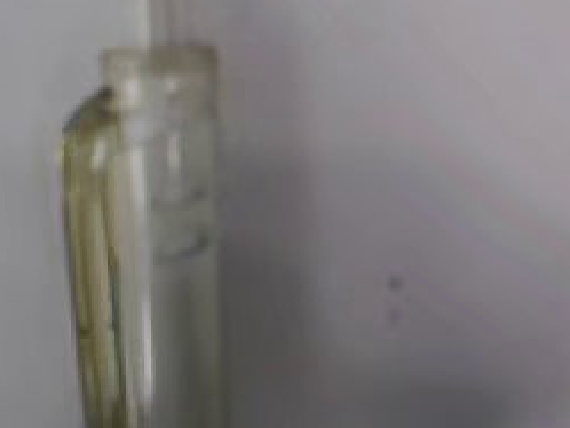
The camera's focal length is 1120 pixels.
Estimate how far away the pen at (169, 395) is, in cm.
11.0
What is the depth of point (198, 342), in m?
0.109
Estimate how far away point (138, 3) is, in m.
0.105
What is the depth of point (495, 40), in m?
0.111
